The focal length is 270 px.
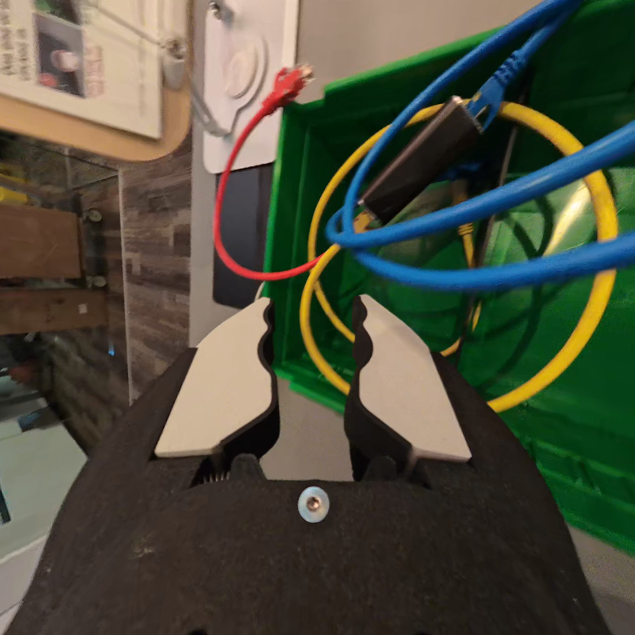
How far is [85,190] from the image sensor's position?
262.2cm

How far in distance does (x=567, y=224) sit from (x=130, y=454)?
0.267 metres

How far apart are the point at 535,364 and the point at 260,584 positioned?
0.777 ft

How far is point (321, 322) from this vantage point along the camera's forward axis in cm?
27.9

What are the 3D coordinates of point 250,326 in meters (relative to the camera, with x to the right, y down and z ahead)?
(-0.026, 0.004, 0.103)

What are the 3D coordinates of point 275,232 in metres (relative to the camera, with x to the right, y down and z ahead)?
(-0.033, -0.067, 0.210)

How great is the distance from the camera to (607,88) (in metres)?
0.133

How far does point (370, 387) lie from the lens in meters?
0.078

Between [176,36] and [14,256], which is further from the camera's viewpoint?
[14,256]

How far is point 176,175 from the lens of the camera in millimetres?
1711

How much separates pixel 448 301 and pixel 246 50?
1.244ft

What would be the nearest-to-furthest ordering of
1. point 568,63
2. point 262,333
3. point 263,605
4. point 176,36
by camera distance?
point 263,605, point 262,333, point 568,63, point 176,36

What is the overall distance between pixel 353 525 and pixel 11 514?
14.115ft

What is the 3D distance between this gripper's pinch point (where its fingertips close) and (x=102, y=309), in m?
3.234

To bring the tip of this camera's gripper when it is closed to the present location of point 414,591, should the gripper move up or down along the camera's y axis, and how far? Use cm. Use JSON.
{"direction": "down", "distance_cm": 5.0}

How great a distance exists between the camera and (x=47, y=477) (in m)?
2.986

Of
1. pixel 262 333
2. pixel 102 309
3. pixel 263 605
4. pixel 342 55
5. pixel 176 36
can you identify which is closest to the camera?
pixel 263 605

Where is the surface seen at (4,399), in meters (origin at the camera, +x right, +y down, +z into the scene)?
(-4.561, 1.187, 3.878)

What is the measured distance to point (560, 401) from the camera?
195 millimetres

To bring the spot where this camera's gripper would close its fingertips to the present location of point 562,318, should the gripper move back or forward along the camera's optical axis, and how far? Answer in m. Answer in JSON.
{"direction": "forward", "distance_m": 0.047}

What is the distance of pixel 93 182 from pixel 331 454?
10.988ft

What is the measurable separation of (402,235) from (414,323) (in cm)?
17.7

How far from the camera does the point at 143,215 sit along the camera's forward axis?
2.008 metres

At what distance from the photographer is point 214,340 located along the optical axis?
96mm

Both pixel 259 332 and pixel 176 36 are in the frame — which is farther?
pixel 176 36

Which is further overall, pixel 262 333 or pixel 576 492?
pixel 576 492

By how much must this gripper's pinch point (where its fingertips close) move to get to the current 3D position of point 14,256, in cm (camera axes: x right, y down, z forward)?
(-224.0, -44.1, 182.9)
